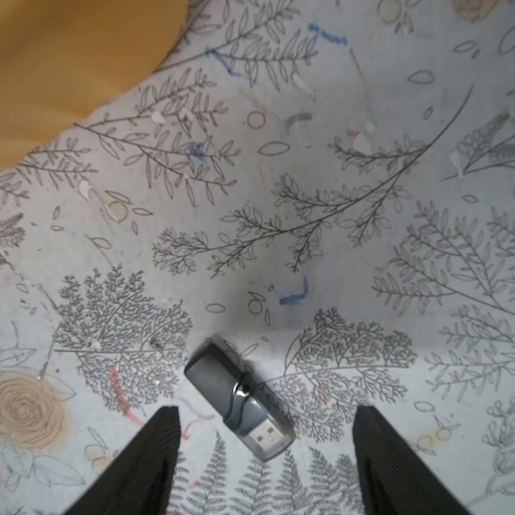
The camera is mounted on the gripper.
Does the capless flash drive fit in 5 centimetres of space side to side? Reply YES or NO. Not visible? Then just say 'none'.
YES

